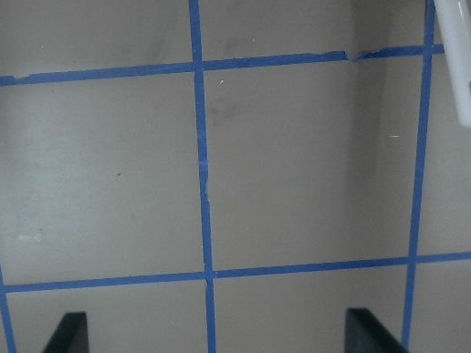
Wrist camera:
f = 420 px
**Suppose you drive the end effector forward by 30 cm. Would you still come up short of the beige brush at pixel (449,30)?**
no

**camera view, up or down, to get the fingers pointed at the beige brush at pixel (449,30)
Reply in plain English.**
For the fingers to point right at the beige brush at pixel (449,30), the wrist-cam view says move up.

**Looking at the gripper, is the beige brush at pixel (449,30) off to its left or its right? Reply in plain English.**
For alignment with the beige brush at pixel (449,30), the direction of travel is right.

